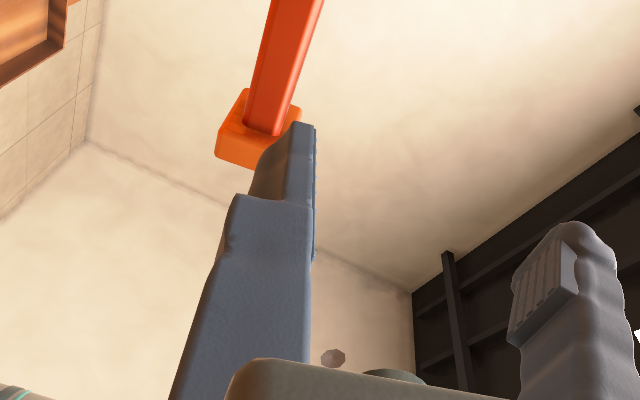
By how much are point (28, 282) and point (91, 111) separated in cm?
136.2

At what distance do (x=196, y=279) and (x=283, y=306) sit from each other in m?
3.100

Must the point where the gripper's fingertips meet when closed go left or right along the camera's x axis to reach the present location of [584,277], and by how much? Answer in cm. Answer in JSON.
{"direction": "right", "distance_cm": 8.4}

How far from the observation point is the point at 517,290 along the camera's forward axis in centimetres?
14.3

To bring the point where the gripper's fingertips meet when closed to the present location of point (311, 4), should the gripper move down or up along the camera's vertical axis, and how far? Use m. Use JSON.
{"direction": "up", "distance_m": 0.078}

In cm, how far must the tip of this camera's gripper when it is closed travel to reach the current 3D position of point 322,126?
276.0

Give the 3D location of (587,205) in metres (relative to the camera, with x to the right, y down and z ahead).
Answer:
(1.752, 0.036, 2.535)

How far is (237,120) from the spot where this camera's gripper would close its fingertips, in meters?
0.100

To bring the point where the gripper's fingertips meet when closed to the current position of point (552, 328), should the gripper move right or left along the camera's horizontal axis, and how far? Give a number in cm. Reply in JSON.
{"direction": "right", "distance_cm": 7.2}

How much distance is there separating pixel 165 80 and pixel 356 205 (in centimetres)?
177.8

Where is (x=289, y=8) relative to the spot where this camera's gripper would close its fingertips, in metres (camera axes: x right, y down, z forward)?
(-0.009, -0.077, 0.034)

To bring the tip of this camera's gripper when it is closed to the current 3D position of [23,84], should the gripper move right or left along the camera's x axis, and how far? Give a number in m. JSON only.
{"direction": "left", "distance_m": 1.574}

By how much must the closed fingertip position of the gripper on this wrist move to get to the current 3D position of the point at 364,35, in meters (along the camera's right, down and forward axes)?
(0.280, -1.001, 2.238)

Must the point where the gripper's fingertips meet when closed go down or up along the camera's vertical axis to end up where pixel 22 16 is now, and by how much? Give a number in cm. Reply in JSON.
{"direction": "up", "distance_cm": 19.6}

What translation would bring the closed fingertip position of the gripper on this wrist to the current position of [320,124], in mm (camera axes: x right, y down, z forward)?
(9, -542, 2700)

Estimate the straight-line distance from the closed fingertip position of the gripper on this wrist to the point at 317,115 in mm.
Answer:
2719

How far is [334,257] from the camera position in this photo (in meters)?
3.844

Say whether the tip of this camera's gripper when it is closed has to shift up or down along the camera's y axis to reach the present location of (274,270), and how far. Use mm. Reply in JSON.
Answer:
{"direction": "down", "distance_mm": 28}

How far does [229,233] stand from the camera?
82 millimetres

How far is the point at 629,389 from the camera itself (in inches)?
3.30
